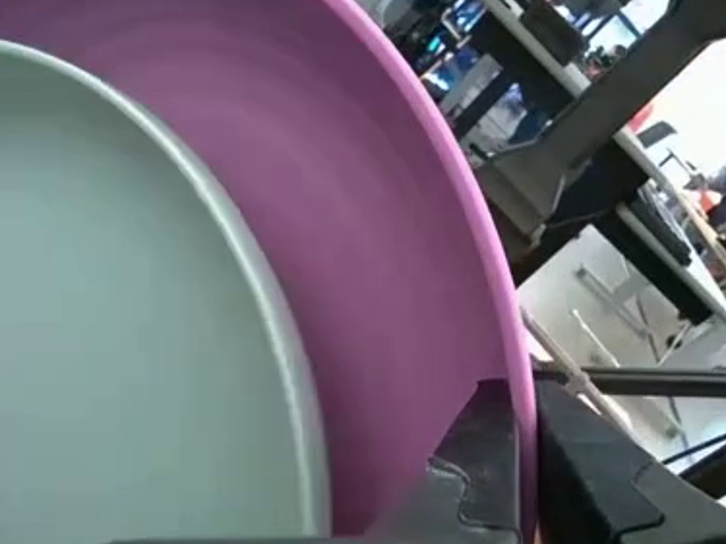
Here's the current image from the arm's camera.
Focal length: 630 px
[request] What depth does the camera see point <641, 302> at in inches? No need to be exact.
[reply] Around 165 in.
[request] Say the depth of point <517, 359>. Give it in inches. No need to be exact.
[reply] 4 in from the camera.
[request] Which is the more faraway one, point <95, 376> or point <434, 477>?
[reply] Point <95, 376> is further.
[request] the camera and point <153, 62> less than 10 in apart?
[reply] yes
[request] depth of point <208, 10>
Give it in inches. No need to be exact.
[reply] 6 in or so.
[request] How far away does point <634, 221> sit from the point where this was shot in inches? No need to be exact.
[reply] That's 41 in.
